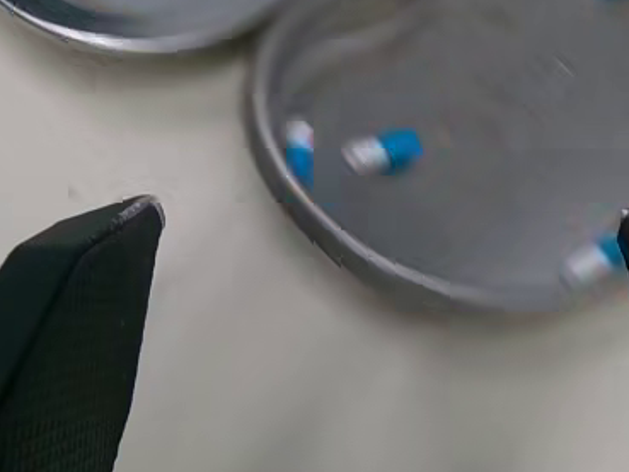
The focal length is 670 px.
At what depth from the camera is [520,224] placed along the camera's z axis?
178 millimetres

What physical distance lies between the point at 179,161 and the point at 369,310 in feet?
0.202

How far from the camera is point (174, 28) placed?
0.557ft

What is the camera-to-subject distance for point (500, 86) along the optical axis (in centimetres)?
19.8

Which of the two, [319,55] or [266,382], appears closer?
[266,382]

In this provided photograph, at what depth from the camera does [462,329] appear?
0.531 feet

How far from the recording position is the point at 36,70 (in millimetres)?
179

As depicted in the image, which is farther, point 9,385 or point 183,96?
point 183,96

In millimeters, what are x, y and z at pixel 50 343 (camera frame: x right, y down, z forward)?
(-25, 10, 66)

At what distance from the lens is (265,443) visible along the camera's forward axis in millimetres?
147

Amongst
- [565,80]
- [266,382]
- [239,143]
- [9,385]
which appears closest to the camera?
[9,385]

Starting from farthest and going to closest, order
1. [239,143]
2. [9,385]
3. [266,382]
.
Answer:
[239,143] → [266,382] → [9,385]

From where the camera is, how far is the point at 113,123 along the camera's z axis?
0.175 meters

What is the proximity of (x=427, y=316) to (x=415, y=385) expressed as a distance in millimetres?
17

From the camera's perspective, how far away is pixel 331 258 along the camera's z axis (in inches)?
6.18

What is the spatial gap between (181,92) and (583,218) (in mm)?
115

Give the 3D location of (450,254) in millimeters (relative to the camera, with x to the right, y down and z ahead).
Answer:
(35, 5, 169)

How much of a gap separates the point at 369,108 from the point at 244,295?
64 mm

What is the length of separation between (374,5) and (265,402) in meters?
0.120

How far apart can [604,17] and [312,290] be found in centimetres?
14.0

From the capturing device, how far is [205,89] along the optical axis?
181mm

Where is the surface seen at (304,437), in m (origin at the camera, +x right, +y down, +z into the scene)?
(-0.002, 0.044, 0.149)

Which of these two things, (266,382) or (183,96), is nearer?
(266,382)
